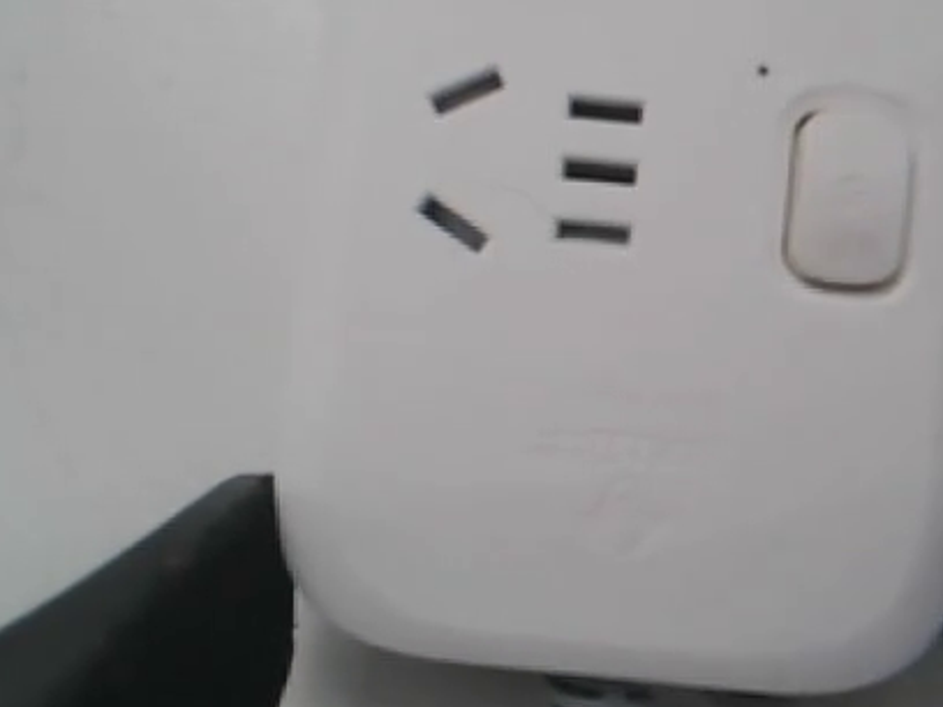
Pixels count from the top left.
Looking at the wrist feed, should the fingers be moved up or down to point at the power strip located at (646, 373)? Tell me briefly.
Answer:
Up, in the image.
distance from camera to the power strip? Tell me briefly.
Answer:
I'd estimate 11.0 cm.
